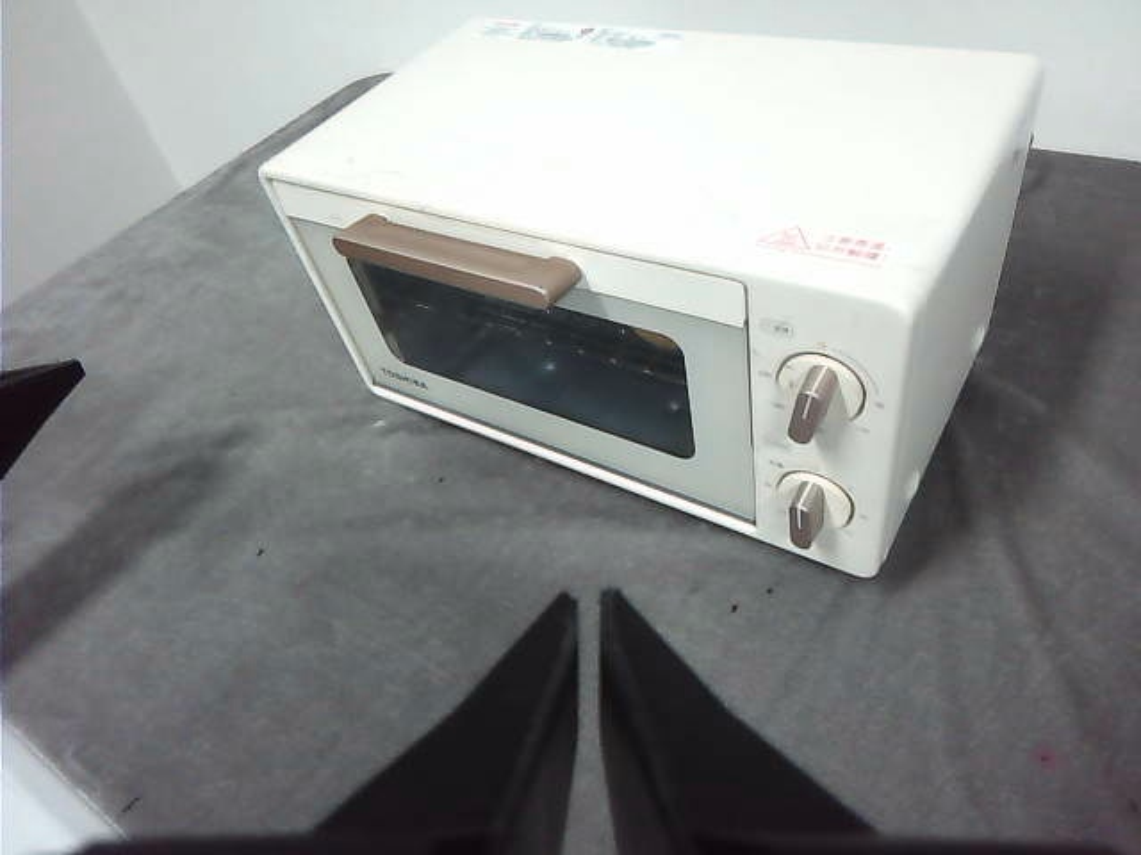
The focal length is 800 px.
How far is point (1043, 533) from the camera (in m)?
0.437
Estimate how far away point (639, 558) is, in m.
0.470
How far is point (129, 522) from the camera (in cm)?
56.2
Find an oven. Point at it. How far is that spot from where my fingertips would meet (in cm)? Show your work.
Where the fingertips would meet: pixel (591, 617), depth ≈ 12.3 cm
Oven: pixel (678, 250), depth ≈ 32.8 cm
Forward = object depth − fingertip depth = 32.8 − 12.3 = 20.5 cm
Right of the fingertips ≈ 3.7 cm
Down from the fingertips ≈ -10.1 cm
Straight-line distance = √(forward² + right² + down²) = √(20.5² + 3.7² + (-10.1)²) = 23.2 cm
